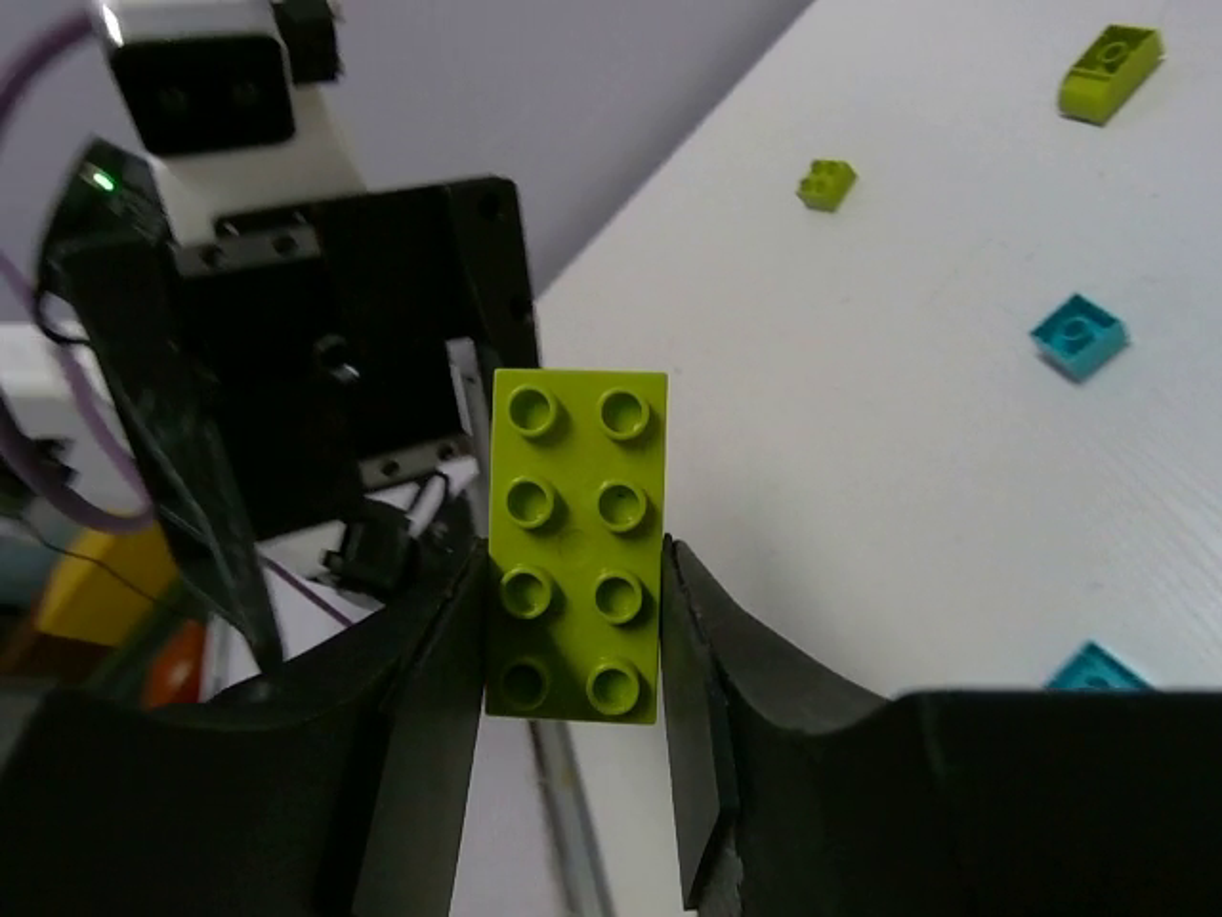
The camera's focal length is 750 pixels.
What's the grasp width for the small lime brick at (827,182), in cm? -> roughly 3.6cm
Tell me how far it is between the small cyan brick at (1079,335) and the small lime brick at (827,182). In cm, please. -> roughly 24.3cm
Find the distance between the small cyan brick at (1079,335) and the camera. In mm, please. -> roughly 388mm
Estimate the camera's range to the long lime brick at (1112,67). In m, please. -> roughly 0.437m
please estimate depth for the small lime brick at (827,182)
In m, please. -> roughly 0.564m
